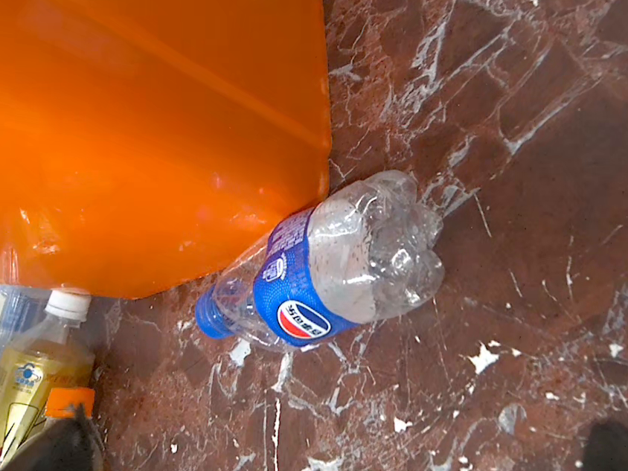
Input: Which is at less depth: pixel column 222, row 243 or pixel column 588, row 199?
Output: Pixel column 588, row 199
Input: For pixel column 542, row 434 and pixel column 489, row 172, which is farther from the camera?
Output: Pixel column 489, row 172
Input: What's the 3D distance pixel column 542, row 434 to pixel column 0, row 443?
Output: About 36.6 cm
Input: Next: depth of pixel column 0, row 443 minus depth of pixel column 608, row 20.
Output: About 17.4 cm
Input: please estimate depth for pixel column 449, row 277
Output: About 24.3 cm
